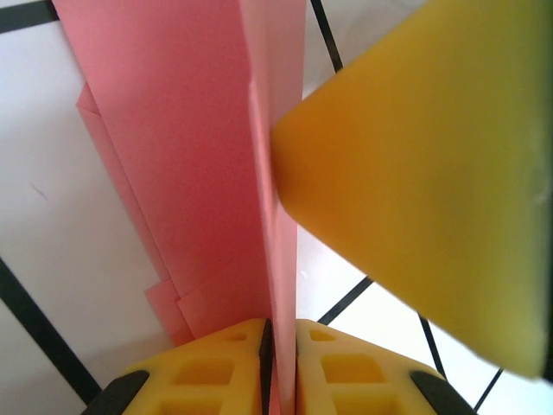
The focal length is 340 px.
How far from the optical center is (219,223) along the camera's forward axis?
0.276ft

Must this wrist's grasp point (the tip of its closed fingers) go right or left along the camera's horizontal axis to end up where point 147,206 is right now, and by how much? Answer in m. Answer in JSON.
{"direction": "left", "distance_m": 0.030}

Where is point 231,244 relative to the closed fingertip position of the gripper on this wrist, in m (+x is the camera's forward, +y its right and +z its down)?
(-0.008, -0.012, -0.025)

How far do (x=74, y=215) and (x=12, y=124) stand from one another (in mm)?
20

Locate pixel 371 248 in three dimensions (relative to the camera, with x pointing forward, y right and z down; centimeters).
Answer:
(4.0, 1.1, 0.5)

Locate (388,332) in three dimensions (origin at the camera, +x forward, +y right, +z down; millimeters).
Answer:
(124, 42, 45)

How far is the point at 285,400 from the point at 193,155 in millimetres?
57

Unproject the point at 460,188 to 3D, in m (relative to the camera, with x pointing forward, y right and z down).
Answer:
(0.029, 0.016, -0.002)

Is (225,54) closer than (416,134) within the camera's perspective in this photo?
No

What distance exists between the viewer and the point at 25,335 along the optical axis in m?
0.067

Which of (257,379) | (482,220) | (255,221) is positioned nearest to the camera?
(482,220)

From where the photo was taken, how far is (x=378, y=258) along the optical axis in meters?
0.039

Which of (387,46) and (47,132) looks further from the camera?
(47,132)

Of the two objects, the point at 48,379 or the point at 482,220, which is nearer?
the point at 482,220

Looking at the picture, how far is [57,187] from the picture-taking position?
0.224 ft

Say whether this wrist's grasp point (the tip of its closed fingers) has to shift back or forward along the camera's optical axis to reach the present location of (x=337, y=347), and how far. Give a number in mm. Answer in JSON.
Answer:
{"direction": "back", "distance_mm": 21}

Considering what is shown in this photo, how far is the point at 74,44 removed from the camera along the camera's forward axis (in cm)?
6.7

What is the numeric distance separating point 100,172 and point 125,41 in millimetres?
28

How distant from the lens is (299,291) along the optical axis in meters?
0.102

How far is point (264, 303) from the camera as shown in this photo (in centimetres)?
9.2

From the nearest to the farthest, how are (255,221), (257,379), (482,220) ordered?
1. (482,220)
2. (257,379)
3. (255,221)

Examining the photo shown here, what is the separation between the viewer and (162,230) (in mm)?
79

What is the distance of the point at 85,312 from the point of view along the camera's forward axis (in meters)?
0.072

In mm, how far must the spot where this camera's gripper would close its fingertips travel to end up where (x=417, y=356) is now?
73

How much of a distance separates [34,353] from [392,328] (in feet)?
0.360

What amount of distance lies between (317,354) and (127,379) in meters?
0.036
